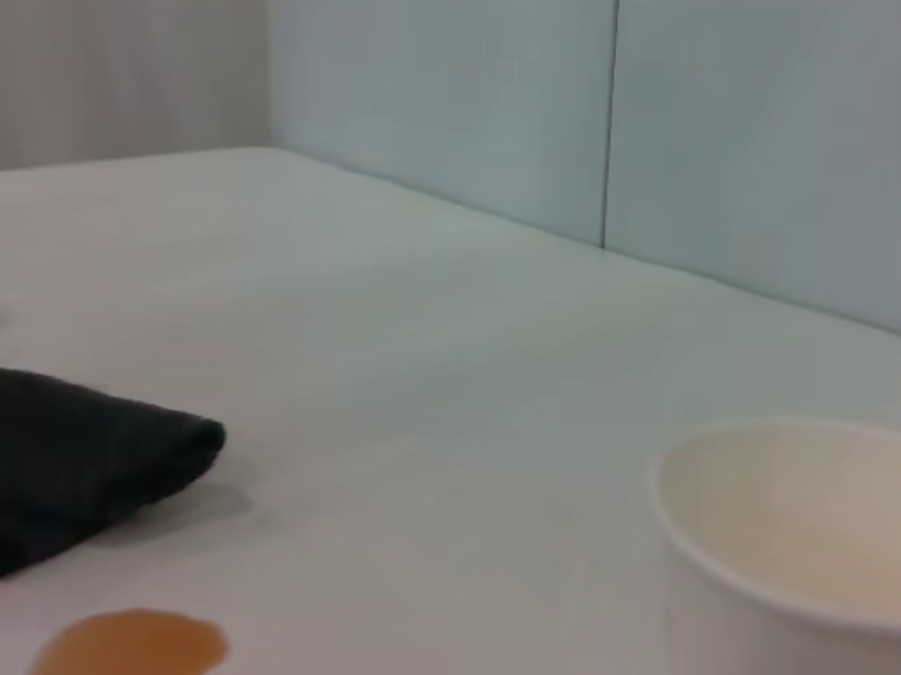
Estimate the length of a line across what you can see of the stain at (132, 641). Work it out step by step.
Actual size ≈ 4.4 cm
Edges: (49, 641), (226, 641)
Apparent size = 226 − 49 = 177 px
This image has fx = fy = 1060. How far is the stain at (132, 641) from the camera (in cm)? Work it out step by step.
Distance = focal length × actual size / apparent size = 1060 × 4.4 / 177 = 26.4 cm
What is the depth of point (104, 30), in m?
1.348
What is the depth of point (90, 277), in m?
0.557
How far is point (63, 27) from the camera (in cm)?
142.6
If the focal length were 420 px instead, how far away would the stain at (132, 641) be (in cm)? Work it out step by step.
Distance = focal length × actual size / apparent size = 420 × 4.4 / 177 = 10.4 cm
